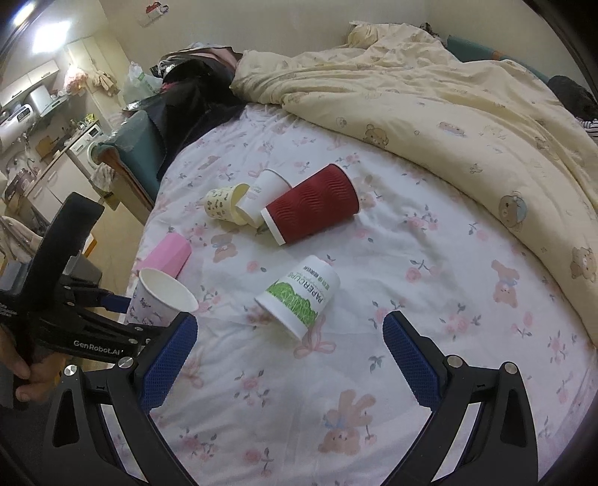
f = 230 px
**Say the depth of the spot at (256, 190).**
Roughly 13.5 inches from the viewpoint.

**Guess how far the green-printed white cup at (299, 295) is from the lens.**
Maybe 9.0 inches.

**From the camera's point of view, which is nearer: the cream duvet at (449, 112) or the spot at (445, 298)?**
That's the spot at (445, 298).

